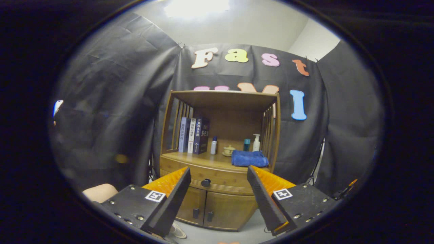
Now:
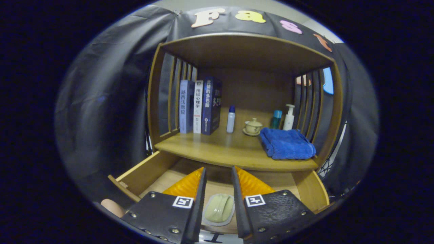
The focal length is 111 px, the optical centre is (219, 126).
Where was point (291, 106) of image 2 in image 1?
[256, 135]
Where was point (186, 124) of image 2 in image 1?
[183, 146]
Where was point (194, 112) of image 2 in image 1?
[189, 138]
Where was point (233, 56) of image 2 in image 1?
[215, 102]
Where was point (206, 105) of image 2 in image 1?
[197, 135]
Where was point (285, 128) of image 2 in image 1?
[253, 150]
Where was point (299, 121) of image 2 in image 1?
[264, 145]
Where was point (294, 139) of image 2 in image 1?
[253, 155]
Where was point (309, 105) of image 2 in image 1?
[267, 132]
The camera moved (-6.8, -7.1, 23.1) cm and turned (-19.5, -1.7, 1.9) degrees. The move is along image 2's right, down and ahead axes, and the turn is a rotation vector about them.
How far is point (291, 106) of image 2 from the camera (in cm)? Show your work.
In image 1: (256, 135)
Lens distortion: too large to triangulate
Depth by eye ≈ 42.4 cm
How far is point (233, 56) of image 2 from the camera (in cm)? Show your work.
In image 1: (215, 102)
Lens distortion: too large to triangulate
Depth by eye ≈ 34.7 cm
